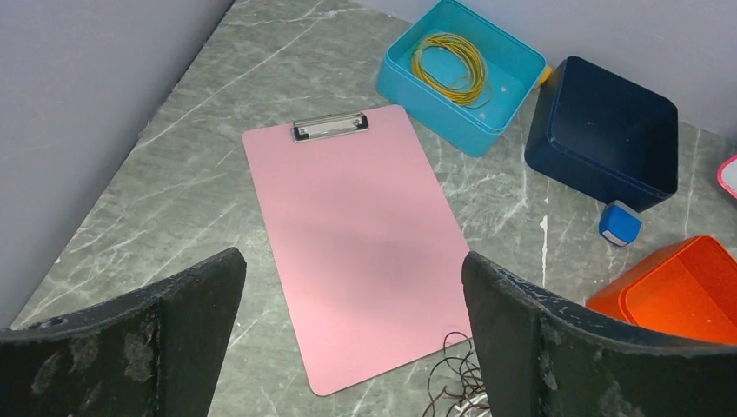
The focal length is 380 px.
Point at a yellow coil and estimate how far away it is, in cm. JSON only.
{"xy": [464, 93], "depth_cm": 53.8}
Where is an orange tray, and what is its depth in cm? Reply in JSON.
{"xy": [671, 295], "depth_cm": 47.2}
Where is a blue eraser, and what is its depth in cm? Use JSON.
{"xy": [620, 223], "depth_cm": 48.3}
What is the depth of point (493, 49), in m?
0.576
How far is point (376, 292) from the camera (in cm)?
40.3
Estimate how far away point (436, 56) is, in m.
0.574
